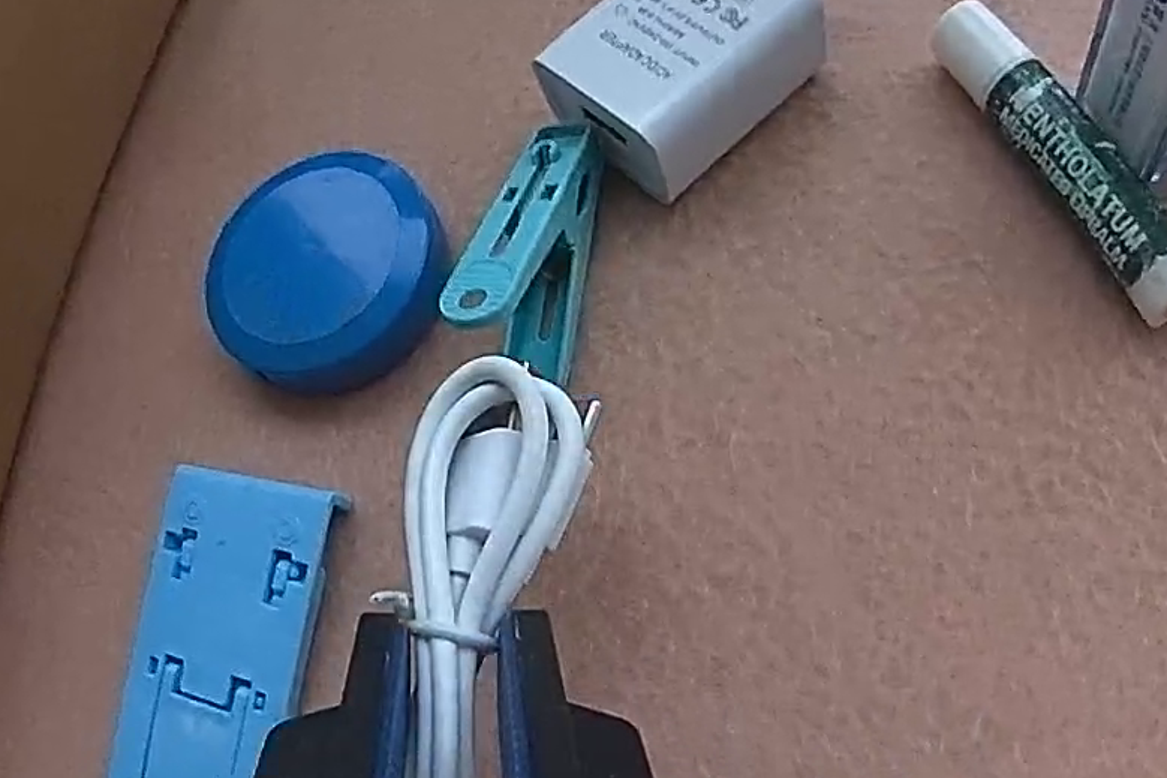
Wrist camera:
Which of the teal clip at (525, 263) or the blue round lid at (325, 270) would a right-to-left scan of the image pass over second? The blue round lid.
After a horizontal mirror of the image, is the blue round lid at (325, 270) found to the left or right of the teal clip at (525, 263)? Right.
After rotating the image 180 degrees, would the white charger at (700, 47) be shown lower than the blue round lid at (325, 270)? Yes.
